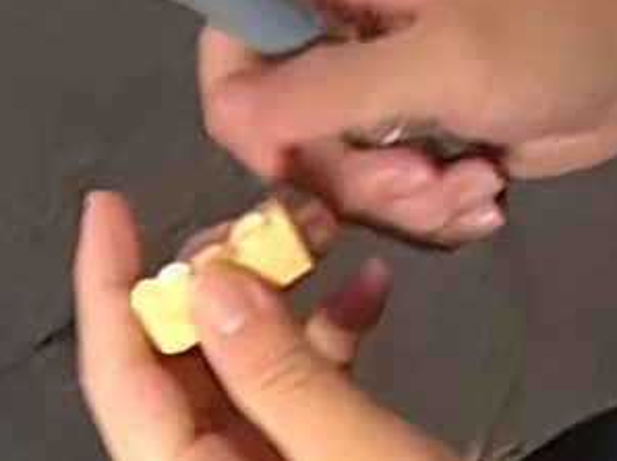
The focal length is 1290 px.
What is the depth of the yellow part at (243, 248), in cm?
29.3
